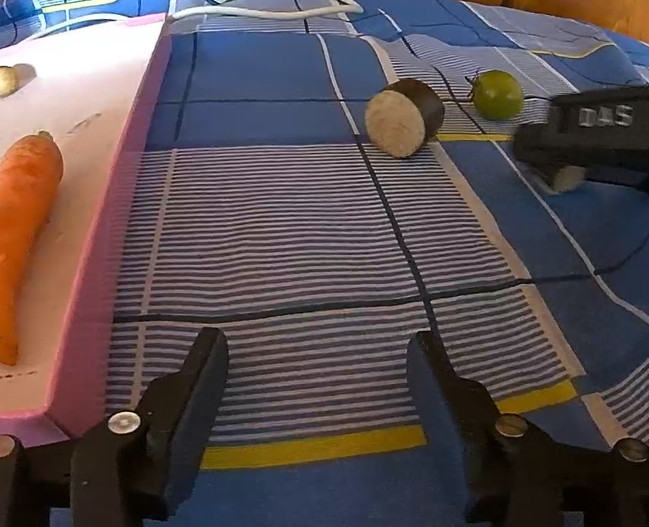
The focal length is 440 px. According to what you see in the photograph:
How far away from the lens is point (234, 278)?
0.480 feet

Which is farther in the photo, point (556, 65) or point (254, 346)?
point (556, 65)

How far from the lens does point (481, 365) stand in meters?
0.13

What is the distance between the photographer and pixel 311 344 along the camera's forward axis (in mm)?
129

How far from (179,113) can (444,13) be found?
0.32 m

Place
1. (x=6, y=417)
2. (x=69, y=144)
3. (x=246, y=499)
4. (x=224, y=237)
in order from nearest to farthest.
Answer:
1. (x=6, y=417)
2. (x=246, y=499)
3. (x=224, y=237)
4. (x=69, y=144)

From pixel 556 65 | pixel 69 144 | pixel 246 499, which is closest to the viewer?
pixel 246 499

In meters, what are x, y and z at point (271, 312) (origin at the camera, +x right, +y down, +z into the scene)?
(-0.017, 0.015, 0.137)

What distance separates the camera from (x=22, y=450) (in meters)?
0.07

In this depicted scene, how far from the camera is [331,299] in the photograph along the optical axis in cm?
14.2

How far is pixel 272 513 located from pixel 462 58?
33.4 centimetres

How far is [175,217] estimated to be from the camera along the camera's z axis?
166 mm

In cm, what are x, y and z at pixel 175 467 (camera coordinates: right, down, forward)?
(-2.7, 3.8, 7.1)

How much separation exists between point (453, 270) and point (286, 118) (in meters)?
0.13

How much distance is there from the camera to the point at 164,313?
0.13m

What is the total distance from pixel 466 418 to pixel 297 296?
0.245 ft

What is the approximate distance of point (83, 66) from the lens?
0.867ft

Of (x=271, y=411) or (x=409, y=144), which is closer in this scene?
(x=271, y=411)

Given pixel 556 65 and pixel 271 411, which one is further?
pixel 556 65

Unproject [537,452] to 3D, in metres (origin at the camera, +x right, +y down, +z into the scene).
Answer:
(0.039, 0.036, 0.068)

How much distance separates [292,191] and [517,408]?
0.12 metres

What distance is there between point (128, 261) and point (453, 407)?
0.12 meters

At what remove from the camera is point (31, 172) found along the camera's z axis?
0.14 meters
